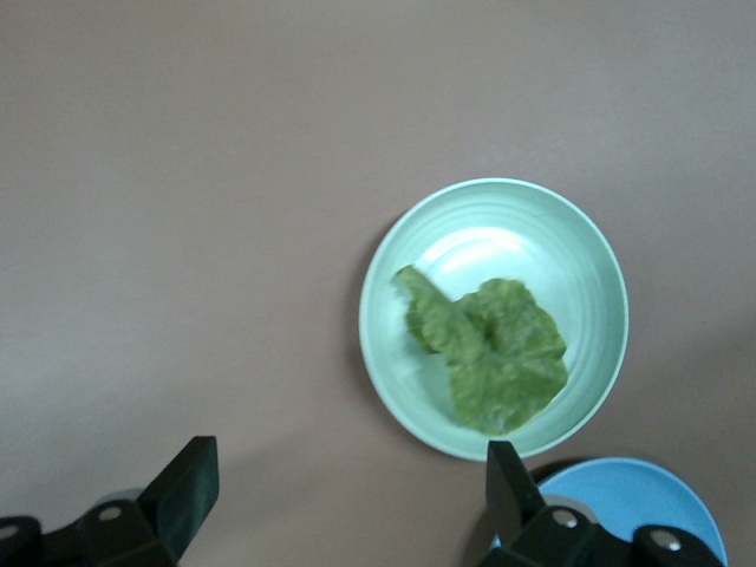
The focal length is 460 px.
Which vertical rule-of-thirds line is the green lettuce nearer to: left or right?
Right

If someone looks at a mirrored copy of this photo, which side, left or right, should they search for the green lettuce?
Left

